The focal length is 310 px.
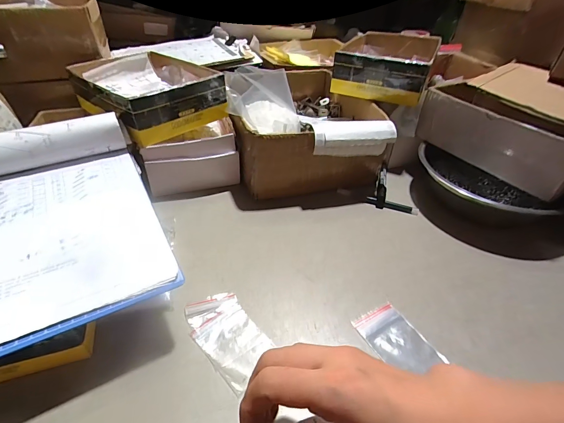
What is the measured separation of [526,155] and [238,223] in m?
0.456

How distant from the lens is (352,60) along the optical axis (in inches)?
23.75

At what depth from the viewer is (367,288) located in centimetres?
40.7

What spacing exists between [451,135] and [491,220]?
0.544 ft

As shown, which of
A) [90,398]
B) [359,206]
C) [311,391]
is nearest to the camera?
[311,391]

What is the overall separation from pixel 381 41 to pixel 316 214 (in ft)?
1.903

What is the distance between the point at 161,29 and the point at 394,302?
1038 millimetres

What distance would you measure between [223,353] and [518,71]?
2.473ft

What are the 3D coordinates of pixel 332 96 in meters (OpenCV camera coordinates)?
(0.124, -0.284, 0.767)

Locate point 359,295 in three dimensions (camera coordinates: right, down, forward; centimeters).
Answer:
(9.9, 10.7, 39.7)

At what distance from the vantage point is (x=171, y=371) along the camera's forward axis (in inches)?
12.34

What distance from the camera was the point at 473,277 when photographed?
0.429 meters

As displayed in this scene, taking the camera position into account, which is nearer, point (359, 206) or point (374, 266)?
point (374, 266)

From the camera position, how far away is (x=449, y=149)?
0.579 metres

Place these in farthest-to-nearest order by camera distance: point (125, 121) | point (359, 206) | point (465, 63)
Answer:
point (465, 63) > point (359, 206) > point (125, 121)

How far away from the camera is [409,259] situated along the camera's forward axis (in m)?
0.457

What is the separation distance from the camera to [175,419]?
0.279 meters

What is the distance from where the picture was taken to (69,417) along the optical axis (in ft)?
0.900

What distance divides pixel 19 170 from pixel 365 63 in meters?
0.590

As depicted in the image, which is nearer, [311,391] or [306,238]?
[311,391]

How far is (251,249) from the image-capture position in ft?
1.476

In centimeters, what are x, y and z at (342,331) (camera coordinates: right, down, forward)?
(7.0, 13.8, 35.5)

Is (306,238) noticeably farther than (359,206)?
No
